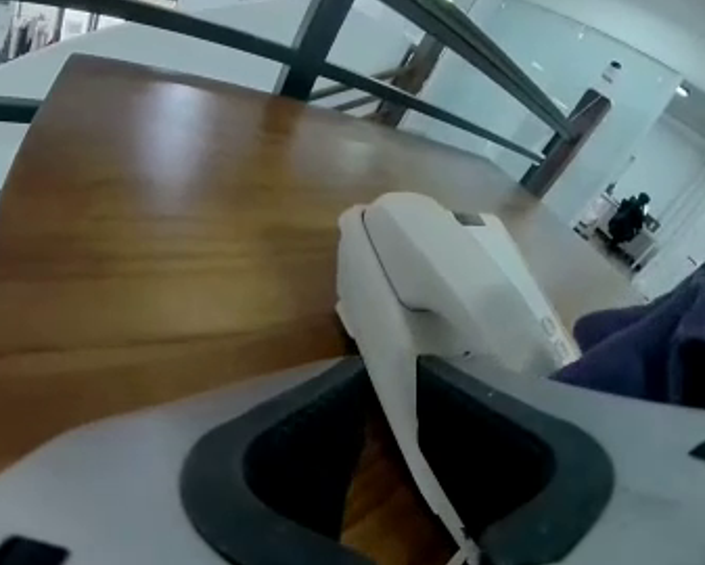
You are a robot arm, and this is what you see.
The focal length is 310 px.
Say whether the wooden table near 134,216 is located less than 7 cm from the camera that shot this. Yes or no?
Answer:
No.
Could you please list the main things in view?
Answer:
Gripper jaws, plastic device, wooden tabletop, railing, dark blue fabric
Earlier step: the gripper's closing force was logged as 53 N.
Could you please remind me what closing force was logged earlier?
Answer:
The closing force logged earlier was 53 N.
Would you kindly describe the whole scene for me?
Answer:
A gripper with dark-lined jaws is around a pale plastic device on a glossy wooden surface. Dark railings run along the far edge, and a bright room with pale walls lies beyond. Some dark blue fabric is visible at the right side.
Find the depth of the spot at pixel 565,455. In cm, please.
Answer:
5.3
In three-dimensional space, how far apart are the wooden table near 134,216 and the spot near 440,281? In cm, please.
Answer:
17.7
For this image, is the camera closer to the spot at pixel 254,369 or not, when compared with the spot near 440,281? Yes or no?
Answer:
No.
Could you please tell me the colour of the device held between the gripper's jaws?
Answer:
White
